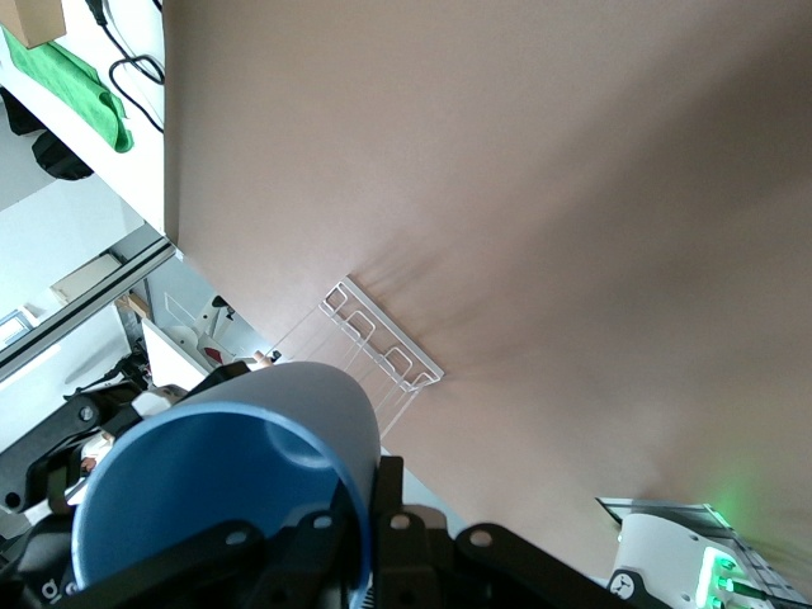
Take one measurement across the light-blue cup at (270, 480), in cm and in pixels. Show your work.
Physical span ≈ 7.8 cm
Edges: (96, 469), (372, 487)
Apparent span = √((372 − 96)² + (487 − 469)²) = 277 px
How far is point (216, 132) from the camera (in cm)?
72.4
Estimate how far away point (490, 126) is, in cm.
44.2
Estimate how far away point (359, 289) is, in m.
0.784
